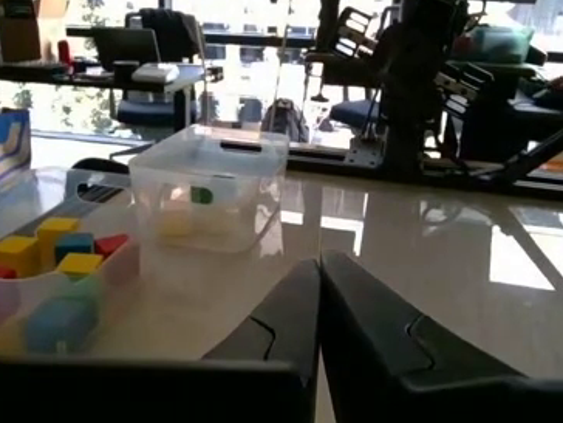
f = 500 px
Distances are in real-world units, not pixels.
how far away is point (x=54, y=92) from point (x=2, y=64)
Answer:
about 1.095 m
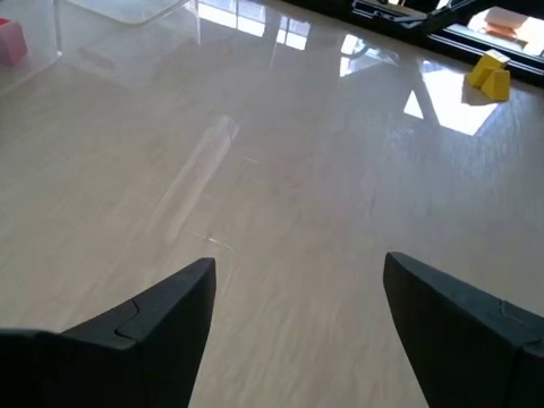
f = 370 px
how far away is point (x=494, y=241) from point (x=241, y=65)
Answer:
about 0.316 m
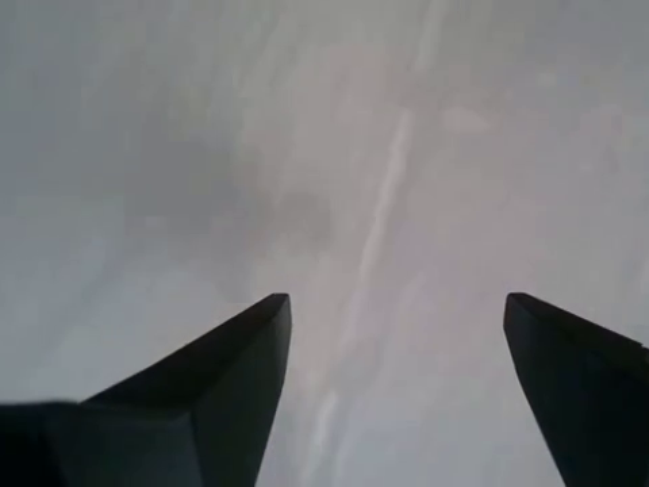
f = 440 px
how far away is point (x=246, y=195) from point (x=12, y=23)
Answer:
about 0.114 m
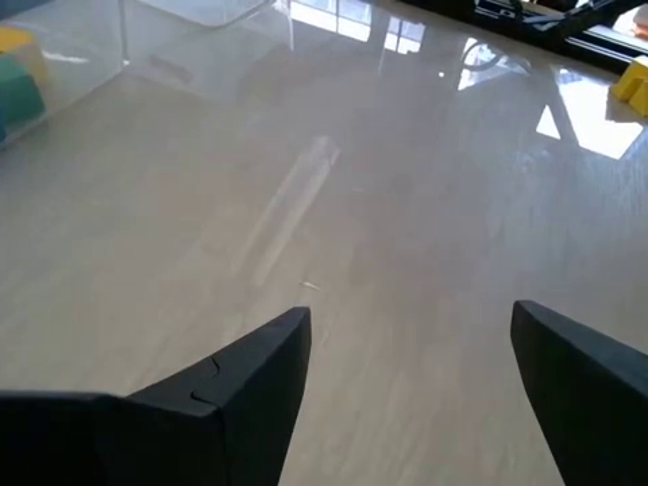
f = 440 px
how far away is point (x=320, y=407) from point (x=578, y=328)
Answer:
about 0.156 m
